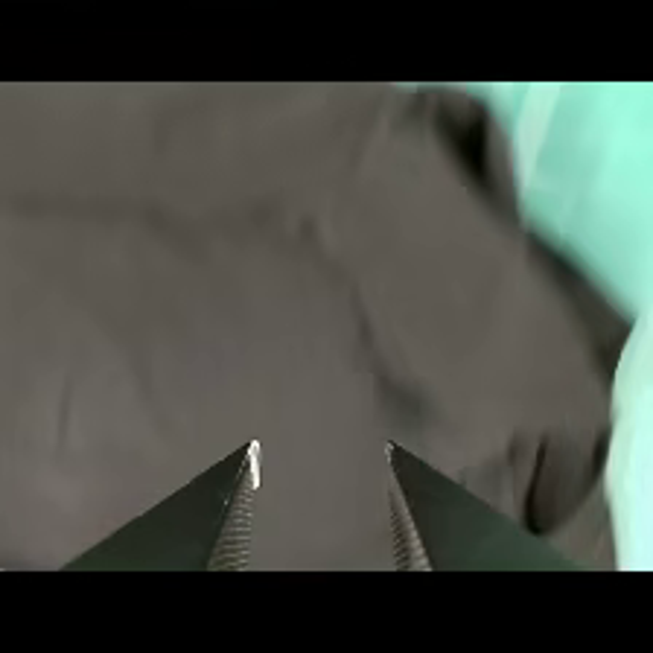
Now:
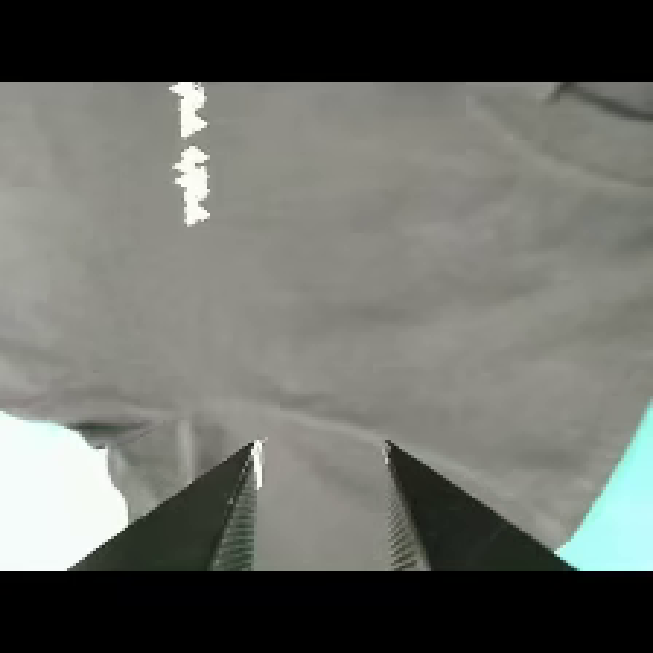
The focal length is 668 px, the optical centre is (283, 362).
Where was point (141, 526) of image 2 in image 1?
on the gripper
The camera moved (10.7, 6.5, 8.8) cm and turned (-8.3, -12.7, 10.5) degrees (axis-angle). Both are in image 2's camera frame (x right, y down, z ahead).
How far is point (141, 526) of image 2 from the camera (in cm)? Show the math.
Match in image 1: it moves with the camera, so can't triangulate
Depth by eye ≈ 11.8 cm
